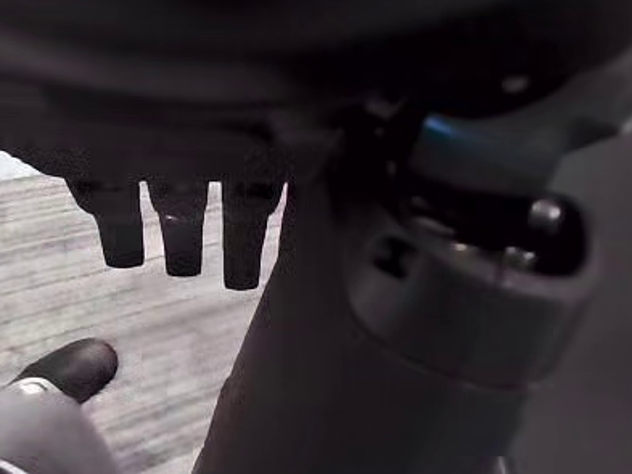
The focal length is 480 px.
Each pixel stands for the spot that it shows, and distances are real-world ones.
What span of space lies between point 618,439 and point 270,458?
45.4 centimetres

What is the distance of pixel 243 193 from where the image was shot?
11.7 cm

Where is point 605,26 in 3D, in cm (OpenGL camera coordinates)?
(2.7, 2.0, -5.3)

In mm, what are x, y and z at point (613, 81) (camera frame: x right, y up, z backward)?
(30, 16, -58)

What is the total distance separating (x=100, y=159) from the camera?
0.072m

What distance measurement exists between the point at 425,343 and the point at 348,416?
1.4 cm

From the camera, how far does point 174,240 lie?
0.172 metres

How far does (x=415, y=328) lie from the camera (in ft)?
0.182

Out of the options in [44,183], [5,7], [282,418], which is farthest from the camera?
[44,183]

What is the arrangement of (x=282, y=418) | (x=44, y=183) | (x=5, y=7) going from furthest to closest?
(x=44, y=183) → (x=282, y=418) → (x=5, y=7)

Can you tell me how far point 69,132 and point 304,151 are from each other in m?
0.031

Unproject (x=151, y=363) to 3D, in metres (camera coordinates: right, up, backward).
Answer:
(-0.219, -0.168, -0.607)

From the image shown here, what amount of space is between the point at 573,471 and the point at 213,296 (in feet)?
1.478

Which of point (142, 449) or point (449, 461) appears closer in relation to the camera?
point (449, 461)

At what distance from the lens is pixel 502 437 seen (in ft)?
0.203

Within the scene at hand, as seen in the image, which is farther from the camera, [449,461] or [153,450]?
[153,450]

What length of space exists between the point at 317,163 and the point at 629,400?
1.444 ft

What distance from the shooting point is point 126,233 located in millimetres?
143

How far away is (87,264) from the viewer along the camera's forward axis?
1.930 ft

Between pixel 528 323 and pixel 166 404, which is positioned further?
pixel 166 404

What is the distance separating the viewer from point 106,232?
142 millimetres

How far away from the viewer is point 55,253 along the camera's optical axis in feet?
1.878
